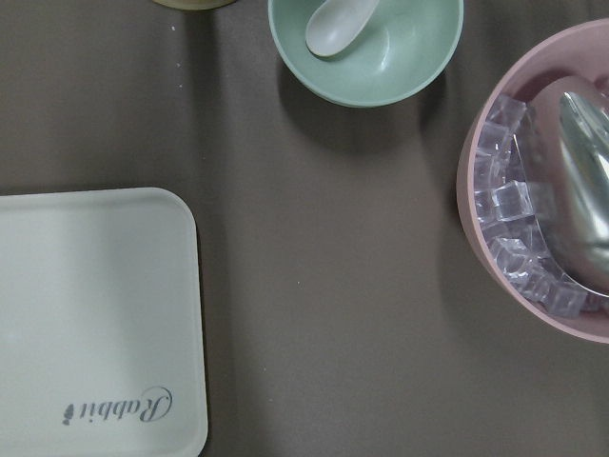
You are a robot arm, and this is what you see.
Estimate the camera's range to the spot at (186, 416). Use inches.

~13.9 inches

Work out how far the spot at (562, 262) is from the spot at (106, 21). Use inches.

~15.2 inches

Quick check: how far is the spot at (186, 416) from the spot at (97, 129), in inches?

~9.5 inches

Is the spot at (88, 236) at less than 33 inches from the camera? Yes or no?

yes

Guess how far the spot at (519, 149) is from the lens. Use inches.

~12.2 inches

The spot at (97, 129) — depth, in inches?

~13.9 inches

